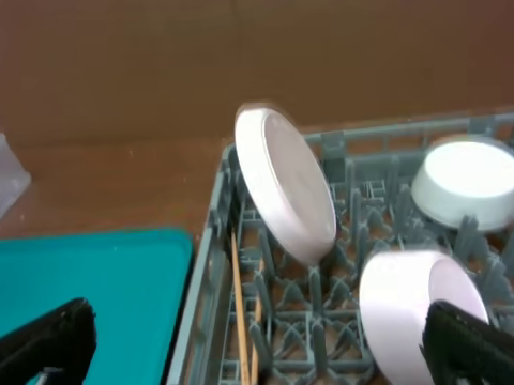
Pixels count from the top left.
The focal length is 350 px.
[INFO] required lateral move for the grey rack near (379, 136): right
[INFO] jaw tips to the grey rack near (379, 136) forward along the gripper's pointing direction: 378 mm
